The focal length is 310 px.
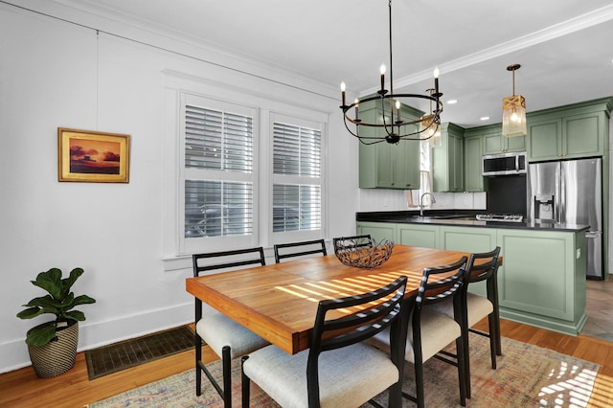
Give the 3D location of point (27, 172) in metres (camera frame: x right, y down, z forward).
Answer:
(-2.00, -0.22, 2.25)

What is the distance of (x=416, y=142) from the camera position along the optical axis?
4.94 m

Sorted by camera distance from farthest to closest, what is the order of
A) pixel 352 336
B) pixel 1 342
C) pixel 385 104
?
pixel 385 104, pixel 1 342, pixel 352 336

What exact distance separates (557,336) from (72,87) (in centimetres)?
449

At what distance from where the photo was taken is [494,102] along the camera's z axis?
4508 mm

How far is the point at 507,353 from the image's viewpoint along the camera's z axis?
2.40m

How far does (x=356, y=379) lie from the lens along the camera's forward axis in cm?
126

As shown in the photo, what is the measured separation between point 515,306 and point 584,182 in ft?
9.31

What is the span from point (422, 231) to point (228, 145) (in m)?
2.48

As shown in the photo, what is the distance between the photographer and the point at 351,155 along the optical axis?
442 cm

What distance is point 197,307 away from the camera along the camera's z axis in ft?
6.43

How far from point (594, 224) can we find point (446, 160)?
227 centimetres

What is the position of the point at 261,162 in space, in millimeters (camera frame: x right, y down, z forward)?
(-493, -461, 3482)

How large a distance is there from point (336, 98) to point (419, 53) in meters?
1.28

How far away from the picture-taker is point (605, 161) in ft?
14.9

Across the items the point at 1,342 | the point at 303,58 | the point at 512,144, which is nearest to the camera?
the point at 1,342

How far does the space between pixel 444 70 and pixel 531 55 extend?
0.78 m

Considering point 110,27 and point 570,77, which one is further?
point 570,77

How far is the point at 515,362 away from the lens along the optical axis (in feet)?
7.44

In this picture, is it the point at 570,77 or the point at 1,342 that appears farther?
the point at 570,77

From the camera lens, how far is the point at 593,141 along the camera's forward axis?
15.0ft

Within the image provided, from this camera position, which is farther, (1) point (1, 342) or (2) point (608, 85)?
(2) point (608, 85)

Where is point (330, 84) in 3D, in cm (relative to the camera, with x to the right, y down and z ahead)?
(32, -155, 409)
